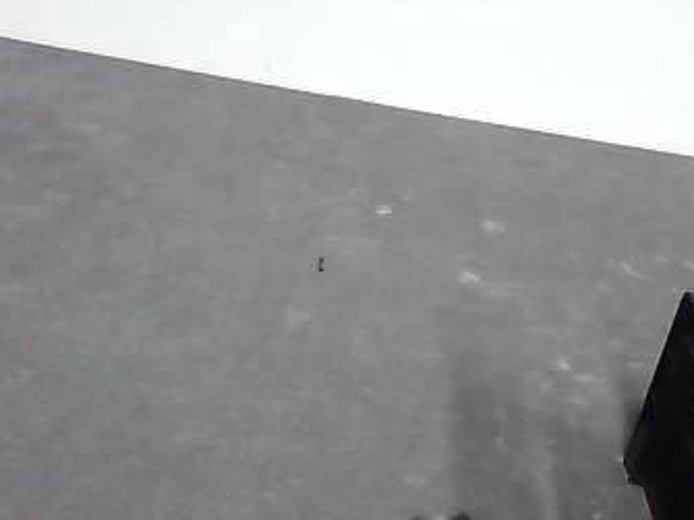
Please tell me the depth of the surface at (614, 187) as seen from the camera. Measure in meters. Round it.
0.65 m

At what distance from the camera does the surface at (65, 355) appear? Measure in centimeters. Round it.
39 cm

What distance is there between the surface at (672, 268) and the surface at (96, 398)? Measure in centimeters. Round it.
34 cm

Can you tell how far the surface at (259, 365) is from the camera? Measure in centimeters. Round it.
40 cm

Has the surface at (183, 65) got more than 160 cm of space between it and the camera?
nope

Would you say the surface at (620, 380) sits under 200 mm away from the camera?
nope

